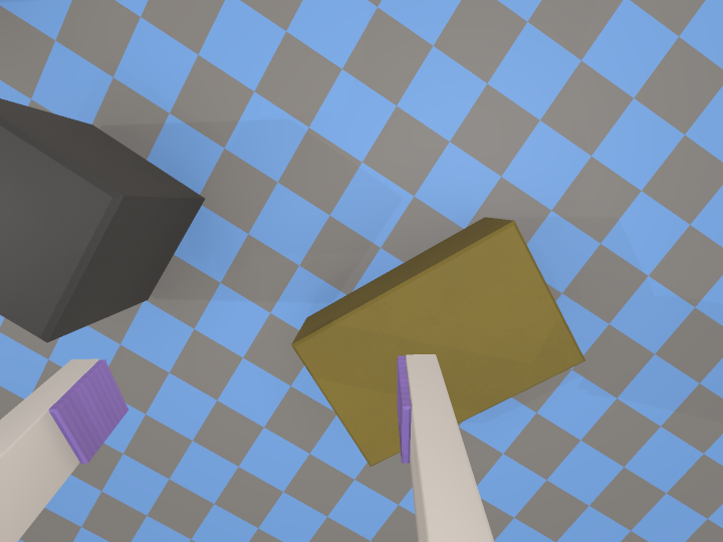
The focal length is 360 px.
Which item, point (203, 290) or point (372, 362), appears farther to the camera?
point (203, 290)

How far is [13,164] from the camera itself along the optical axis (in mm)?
89

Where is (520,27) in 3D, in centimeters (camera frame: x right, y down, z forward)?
(5.5, -8.4, 12.3)

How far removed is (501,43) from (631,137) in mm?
57

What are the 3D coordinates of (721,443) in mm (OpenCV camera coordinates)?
(150, 72, 149)

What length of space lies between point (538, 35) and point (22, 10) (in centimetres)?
18.1

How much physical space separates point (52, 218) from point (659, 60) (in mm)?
194

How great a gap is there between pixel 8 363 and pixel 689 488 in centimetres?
29.6

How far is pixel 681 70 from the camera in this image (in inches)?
4.86

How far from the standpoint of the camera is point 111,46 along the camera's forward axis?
0.418 feet

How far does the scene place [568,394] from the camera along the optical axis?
147mm

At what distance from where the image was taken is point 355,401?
117mm

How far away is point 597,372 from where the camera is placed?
0.475 feet

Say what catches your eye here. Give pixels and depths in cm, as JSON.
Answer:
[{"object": "block", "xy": [448, 315], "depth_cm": 11.1}, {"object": "cube", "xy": [80, 222], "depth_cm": 9.1}]

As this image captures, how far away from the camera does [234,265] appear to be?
0.463 feet

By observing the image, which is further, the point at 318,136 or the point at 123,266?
the point at 318,136

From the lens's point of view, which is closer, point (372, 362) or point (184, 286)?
point (372, 362)

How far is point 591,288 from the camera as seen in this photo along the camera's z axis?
13.8 centimetres
